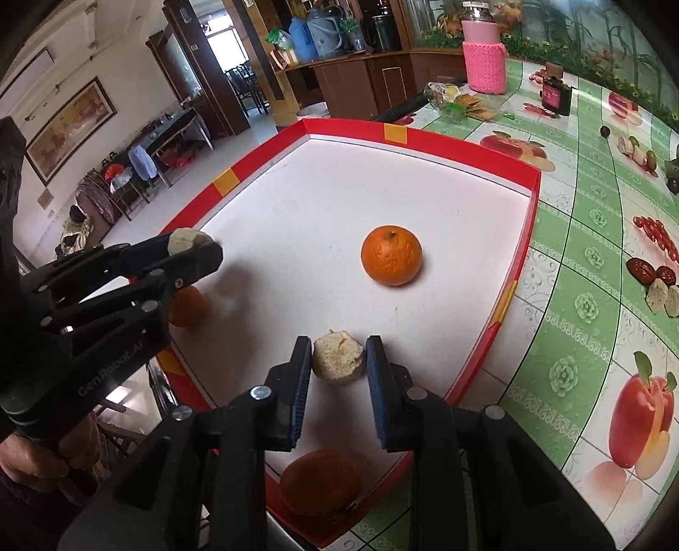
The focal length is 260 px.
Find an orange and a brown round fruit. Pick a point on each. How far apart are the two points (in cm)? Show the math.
Orange: at (390, 251), depth ≈ 12.6 cm
Brown round fruit: at (319, 482), depth ≈ 7.4 cm
Difference across the image ≈ 9.4 cm
Depth difference = 12.6 - 7.4 = 5.2 cm
Straight-line distance = √(difference across the image² + depth difference²) = √(9.4² + 5.2²) = 10.7 cm
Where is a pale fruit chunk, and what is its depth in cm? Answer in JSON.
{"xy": [185, 237], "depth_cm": 13.4}
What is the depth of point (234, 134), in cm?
300.0
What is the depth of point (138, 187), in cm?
264.1
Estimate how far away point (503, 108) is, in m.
0.272
